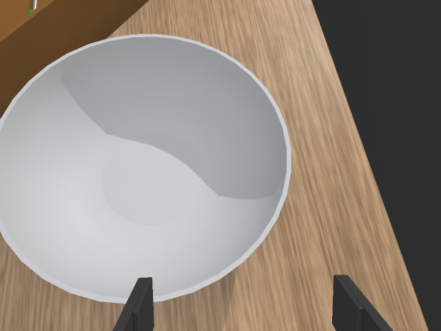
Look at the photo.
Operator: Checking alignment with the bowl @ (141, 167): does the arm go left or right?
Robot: left
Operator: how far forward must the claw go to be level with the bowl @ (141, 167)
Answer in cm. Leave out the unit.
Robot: 13.9
